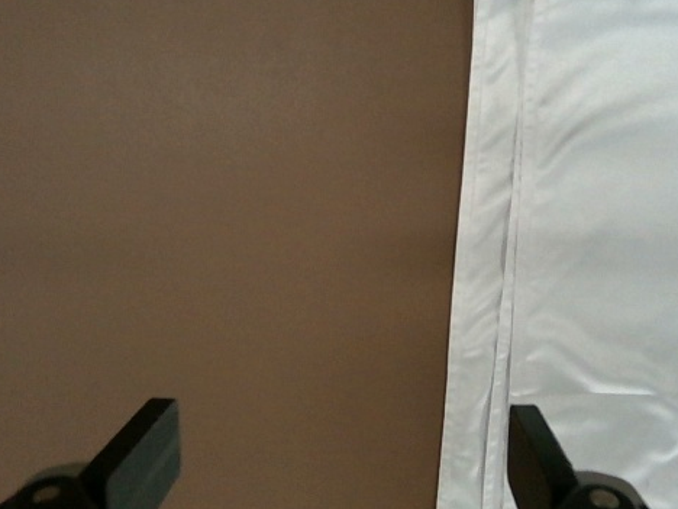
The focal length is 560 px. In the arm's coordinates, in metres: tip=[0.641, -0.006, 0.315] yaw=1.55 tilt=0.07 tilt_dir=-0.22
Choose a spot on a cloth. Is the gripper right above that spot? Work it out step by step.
Cloth: pixel (646, 280)
Spot straight below the gripper: (372, 234)
Offset right in the picture ≈ 0.236 m
Offset up in the picture ≈ -0.043 m
Picture right, in the arm's axes = (cos(yaw), sin(yaw)) = (cos(1.55), sin(1.55)) = (0.021, 1.000)
Picture up, in the arm's axes = (-sin(yaw), cos(yaw)) = (-1.000, 0.021)
Move = offset right * picture right + offset up * picture up = 0.236 * (0.021, 1.000) + (-0.043) * (-1.000, 0.021) = (0.048, 0.235) m
Goal = tip + move = (0.641, -0.006) + (0.048, 0.235) = (0.689, 0.229) m
Length of the move = sqrt(0.048^2 + 0.235^2) = 0.240 m
Lined up (within 0.02 m)? 0.240 >= 0.02, so no
